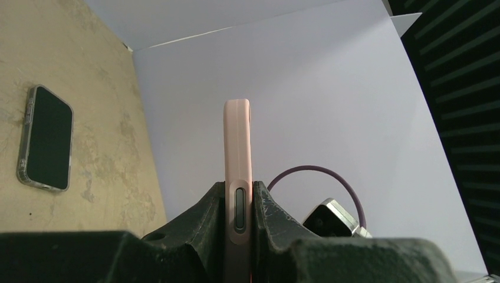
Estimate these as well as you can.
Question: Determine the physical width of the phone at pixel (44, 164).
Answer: around 7 cm

